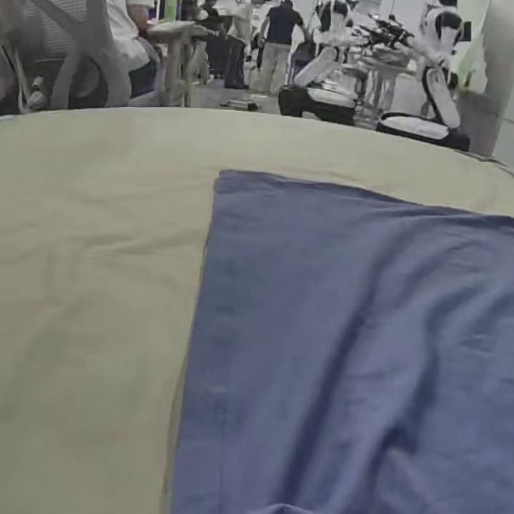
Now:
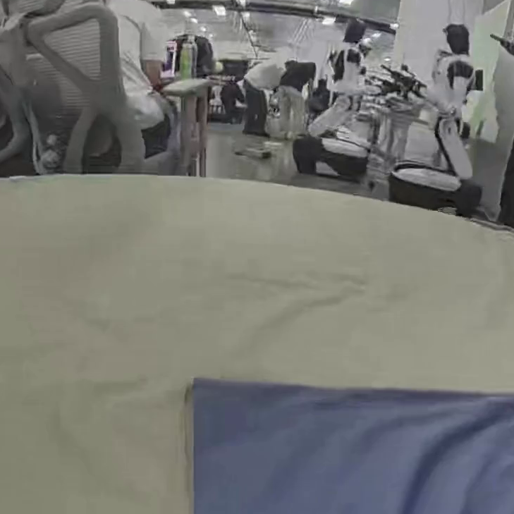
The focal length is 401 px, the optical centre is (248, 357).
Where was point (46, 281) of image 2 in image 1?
[40, 180]
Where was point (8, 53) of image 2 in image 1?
out of view
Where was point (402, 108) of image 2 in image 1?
[390, 59]
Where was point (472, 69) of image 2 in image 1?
[461, 20]
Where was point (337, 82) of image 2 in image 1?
[323, 33]
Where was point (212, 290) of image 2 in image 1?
[202, 179]
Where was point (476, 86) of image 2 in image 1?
[465, 37]
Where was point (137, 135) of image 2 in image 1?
[124, 76]
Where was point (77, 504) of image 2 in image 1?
[70, 326]
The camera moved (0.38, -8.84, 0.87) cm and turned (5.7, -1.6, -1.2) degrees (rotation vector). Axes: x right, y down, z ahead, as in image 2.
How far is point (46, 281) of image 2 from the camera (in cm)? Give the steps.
Same point in image 1: (40, 180)
Lens distortion: too large to triangulate
Estimated depth ≈ 44.1 cm
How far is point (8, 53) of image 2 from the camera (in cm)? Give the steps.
Same point in image 1: out of view, so can't triangulate
Estimated depth ≈ 77.5 cm
